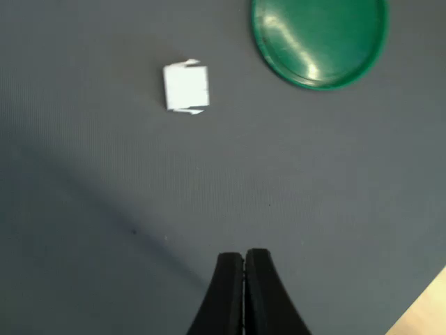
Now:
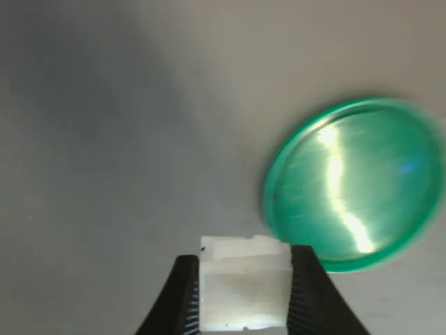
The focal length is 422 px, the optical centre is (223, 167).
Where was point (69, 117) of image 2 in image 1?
[102, 10]
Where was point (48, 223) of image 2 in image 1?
[103, 103]
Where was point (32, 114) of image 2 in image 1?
[76, 13]
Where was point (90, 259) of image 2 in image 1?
[141, 129]
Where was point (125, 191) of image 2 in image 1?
[153, 63]
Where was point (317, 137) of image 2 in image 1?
out of view
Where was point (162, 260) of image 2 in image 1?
[195, 119]
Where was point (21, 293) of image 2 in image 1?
[95, 172]
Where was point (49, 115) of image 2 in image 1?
[88, 12]
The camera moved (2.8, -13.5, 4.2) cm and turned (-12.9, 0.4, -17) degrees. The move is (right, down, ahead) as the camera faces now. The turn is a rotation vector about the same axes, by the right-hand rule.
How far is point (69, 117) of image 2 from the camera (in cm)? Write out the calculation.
Same point in image 1: (102, 10)
Lens distortion: small
Corrected for the turn = (102, 10) rotated by (12.9, -0.4, 17) degrees = (156, -144)
Disparity in y = -144 - 117 = -261 px
Pixels from centre = -144 - 167 = -311 px
Depth = (focal length * move down - pixels from centre * move ahead) / disparity = (422 * (-13.5) - (-311) * 4.2) / (-261) = (-5697 - (-1306.2)) / (-261) = -4390.8 / (-261) = 16.8 cm
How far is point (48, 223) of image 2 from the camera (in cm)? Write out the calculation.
Same point in image 1: (103, 103)
Lens distortion: small
Corrected for the turn = (103, 103) rotated by (12.9, -0.4, 17) degrees = (132, -35)
Disparity in y = -35 - 223 = -258 px
Pixels from centre = -35 - 167 = -202 px
Depth = (focal length * move down - pixels from centre * move ahead) / disparity = (422 * (-13.5) - (-202) * 4.2) / (-258) = (-5697 - (-848.4)) / (-258) = -4848.6 / (-258) = 18.8 cm
